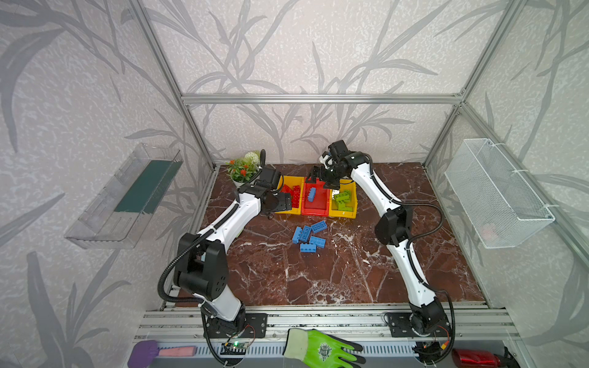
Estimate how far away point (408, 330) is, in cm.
73.9
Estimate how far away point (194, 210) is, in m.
1.104
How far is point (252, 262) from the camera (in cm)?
89.1
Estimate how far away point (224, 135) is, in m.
1.126
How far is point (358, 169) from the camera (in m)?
0.719
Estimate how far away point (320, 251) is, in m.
0.921
